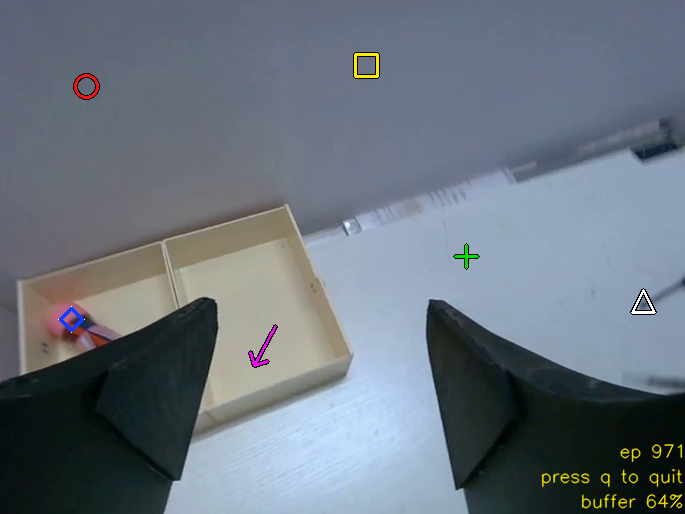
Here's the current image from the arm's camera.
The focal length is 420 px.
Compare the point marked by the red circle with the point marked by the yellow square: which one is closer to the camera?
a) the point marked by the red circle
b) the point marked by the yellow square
a
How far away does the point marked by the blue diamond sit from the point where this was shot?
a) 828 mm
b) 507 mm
b
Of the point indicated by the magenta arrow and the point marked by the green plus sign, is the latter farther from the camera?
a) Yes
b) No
a
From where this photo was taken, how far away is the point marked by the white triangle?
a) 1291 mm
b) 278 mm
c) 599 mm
c
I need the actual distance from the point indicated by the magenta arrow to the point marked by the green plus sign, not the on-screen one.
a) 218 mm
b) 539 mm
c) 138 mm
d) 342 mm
d
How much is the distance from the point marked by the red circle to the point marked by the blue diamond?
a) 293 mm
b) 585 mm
a
